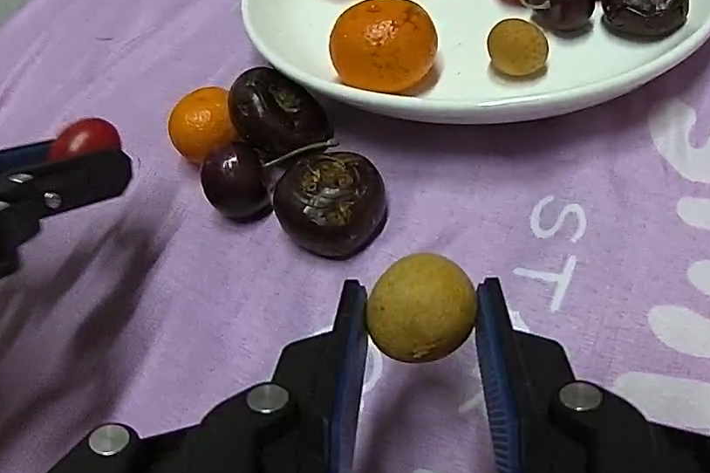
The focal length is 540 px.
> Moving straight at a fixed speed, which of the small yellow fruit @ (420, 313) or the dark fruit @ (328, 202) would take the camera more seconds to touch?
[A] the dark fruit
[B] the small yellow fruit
A
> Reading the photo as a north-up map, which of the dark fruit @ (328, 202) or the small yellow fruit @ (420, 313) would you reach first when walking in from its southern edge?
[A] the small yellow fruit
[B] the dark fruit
A
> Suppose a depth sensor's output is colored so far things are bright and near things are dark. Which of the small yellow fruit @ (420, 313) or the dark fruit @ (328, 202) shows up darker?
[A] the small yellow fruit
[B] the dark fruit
A
